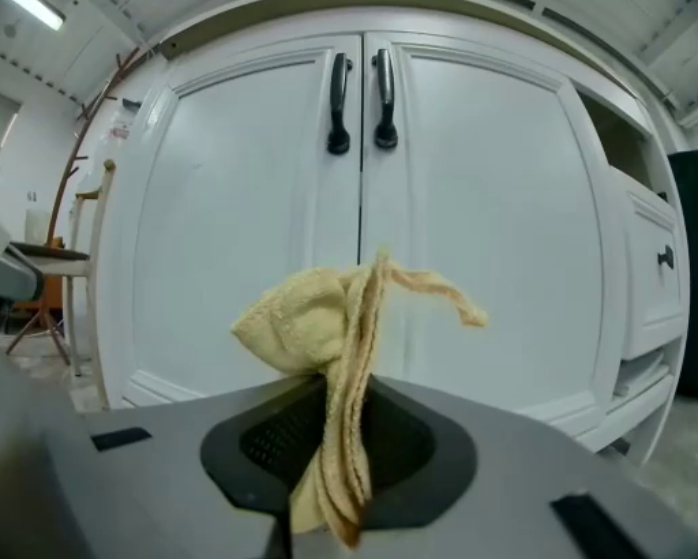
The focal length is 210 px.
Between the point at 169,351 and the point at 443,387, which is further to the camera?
the point at 169,351

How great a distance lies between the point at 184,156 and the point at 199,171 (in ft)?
0.127

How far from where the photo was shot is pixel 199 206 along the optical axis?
0.161 meters

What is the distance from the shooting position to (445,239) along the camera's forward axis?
5.54 inches

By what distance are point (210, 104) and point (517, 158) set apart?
32.8 cm

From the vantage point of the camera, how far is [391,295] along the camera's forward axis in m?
0.142

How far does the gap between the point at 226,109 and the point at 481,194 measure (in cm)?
26.6

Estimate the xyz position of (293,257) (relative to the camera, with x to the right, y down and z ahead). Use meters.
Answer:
(-0.042, -0.017, 0.151)

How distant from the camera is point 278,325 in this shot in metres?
0.094

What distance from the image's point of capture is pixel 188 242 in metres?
0.162

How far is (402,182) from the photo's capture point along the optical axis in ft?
0.473

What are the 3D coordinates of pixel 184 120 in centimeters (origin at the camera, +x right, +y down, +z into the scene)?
(-19.8, -19.1, 16.8)

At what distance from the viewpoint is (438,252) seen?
0.463ft

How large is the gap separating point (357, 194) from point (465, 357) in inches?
5.78

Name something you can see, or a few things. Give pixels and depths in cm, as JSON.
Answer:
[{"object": "cabinet", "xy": [483, 202], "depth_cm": 13.9}, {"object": "cloth", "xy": [321, 338], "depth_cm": 9.6}]

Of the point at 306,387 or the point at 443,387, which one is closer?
the point at 306,387

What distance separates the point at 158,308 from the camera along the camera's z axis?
0.537 feet

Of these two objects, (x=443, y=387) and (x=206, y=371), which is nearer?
(x=443, y=387)
